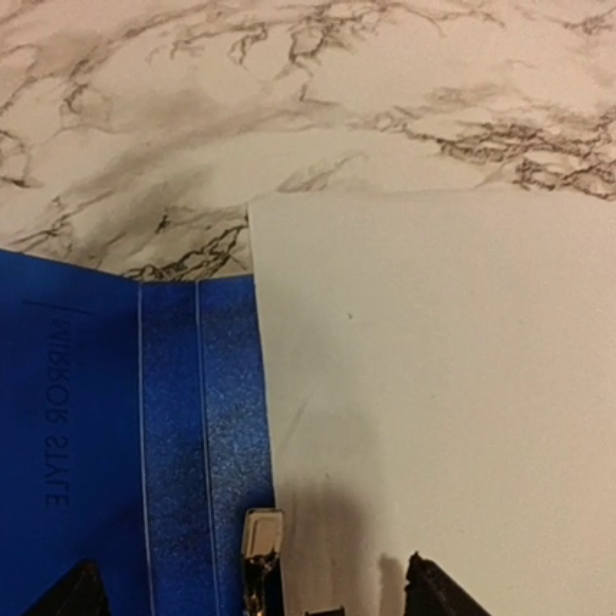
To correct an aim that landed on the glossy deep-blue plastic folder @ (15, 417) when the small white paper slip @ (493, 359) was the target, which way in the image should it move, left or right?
Right.
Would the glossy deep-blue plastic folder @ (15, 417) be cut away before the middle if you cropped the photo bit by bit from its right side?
No.
